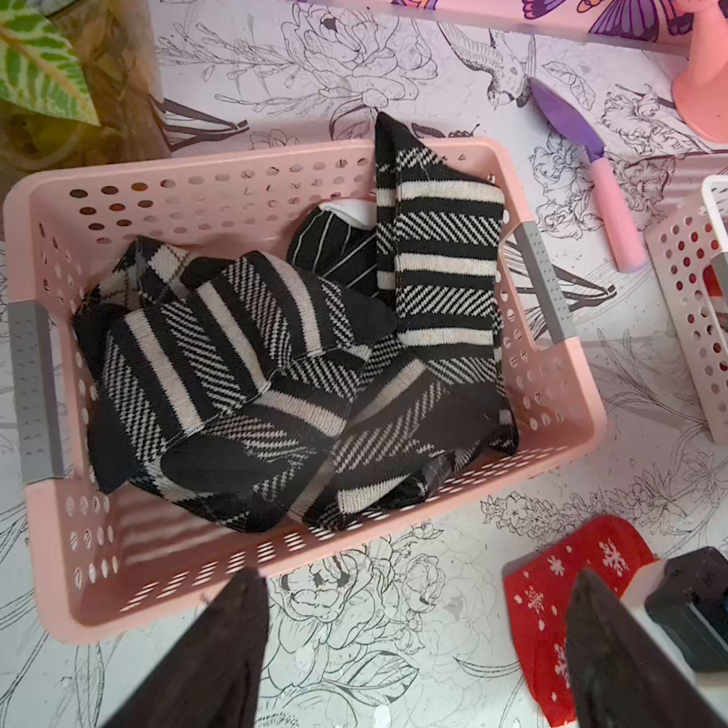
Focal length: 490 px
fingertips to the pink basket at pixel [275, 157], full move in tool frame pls Left by 8.6 centimeters, up by 3.9 centimeters, forward by 23.9 centimeters.
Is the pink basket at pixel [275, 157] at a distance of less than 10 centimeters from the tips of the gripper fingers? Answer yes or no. No.
